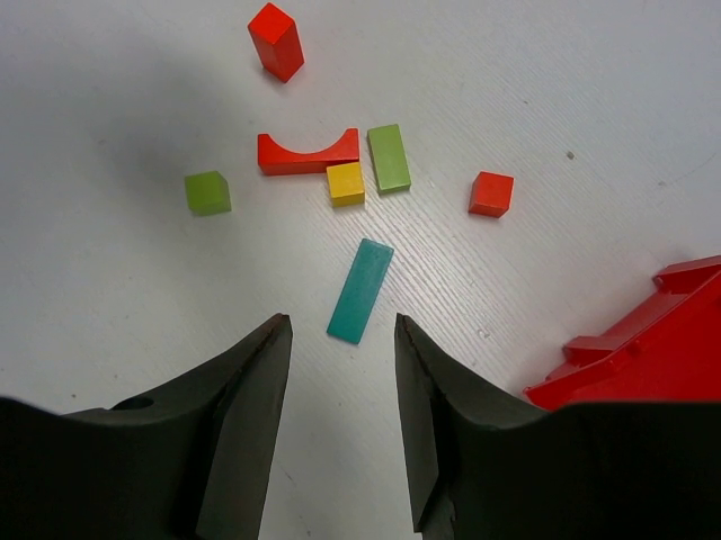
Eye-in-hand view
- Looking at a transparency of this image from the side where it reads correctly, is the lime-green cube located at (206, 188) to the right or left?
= left
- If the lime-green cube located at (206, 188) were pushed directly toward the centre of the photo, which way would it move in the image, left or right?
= right
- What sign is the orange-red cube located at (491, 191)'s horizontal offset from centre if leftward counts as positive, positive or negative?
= negative
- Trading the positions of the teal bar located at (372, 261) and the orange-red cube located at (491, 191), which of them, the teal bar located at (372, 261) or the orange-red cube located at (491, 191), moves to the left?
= the orange-red cube
